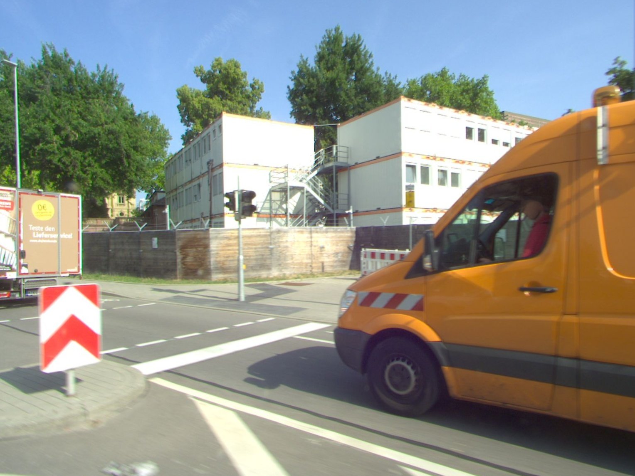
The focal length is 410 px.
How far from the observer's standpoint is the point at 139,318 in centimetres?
916

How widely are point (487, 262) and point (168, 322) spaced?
710 cm

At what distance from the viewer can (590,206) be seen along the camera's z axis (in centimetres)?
292

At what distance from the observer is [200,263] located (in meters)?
16.7

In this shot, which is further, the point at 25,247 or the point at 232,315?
the point at 25,247

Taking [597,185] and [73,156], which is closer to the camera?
[597,185]

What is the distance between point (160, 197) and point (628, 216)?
64620mm

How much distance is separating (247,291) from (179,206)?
2300 cm

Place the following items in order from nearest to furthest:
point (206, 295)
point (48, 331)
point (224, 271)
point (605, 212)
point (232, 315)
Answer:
point (605, 212) → point (48, 331) → point (232, 315) → point (206, 295) → point (224, 271)

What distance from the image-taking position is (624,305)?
275 cm

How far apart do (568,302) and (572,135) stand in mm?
1224

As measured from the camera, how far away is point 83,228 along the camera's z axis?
38.8 ft

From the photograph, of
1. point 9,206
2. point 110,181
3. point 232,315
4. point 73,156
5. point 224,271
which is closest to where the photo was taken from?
point 232,315

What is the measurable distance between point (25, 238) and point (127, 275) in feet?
26.6

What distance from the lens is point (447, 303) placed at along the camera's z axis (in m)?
3.52

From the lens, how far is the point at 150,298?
499 inches

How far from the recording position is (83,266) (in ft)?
38.6

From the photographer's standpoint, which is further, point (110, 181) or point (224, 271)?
point (110, 181)

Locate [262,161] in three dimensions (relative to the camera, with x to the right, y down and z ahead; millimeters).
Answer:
(-3391, -4497, 25142)

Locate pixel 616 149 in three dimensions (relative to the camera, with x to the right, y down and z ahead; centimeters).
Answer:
(215, -61, 290)

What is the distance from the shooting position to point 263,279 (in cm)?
1598

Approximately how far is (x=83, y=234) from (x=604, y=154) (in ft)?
41.1

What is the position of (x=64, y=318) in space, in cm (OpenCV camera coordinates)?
(-237, 73, 386)
